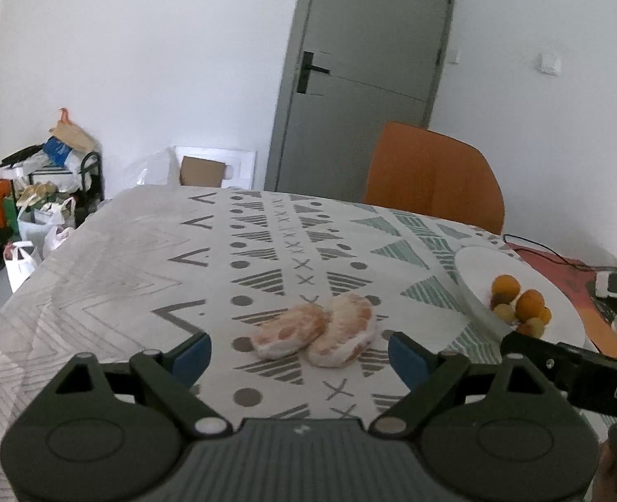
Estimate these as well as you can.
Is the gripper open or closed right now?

The gripper is open, with its two blue-padded fingers spread apart.

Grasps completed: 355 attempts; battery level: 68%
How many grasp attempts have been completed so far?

355 attempts

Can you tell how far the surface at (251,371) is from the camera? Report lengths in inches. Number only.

7.8

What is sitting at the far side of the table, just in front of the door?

It's a chair with a rounded orange-brown back.

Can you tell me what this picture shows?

A black gripper faces a table with a patterned cloth, two pale pinkish-brown oblong items in the middle and a white dish of round fruit on the right, with a chair and a grey door behind.

